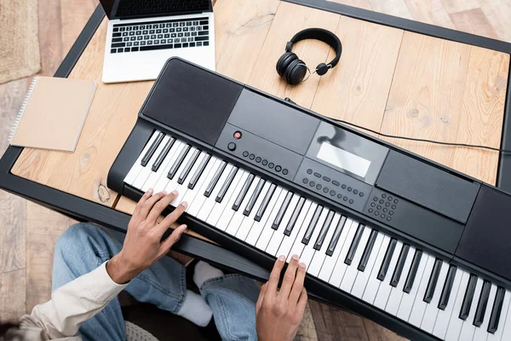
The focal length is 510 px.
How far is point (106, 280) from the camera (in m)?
1.15
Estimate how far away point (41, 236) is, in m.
1.74
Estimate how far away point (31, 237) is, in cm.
173.8
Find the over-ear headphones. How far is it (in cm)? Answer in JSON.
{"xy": [297, 65], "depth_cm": 120.2}
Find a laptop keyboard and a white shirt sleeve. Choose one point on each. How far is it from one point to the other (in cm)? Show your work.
Laptop keyboard: at (160, 35), depth ≈ 129.4 cm
White shirt sleeve: at (73, 304), depth ≈ 114.2 cm
Difference across the image ≈ 66.8 cm
Depth difference = 129.4 − 114.2 = 15.2 cm
Straight-line distance = √(difference across the image² + depth difference²) = √(66.8² + 15.2²) = 68.5 cm
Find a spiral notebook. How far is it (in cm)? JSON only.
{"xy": [53, 113], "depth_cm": 123.3}
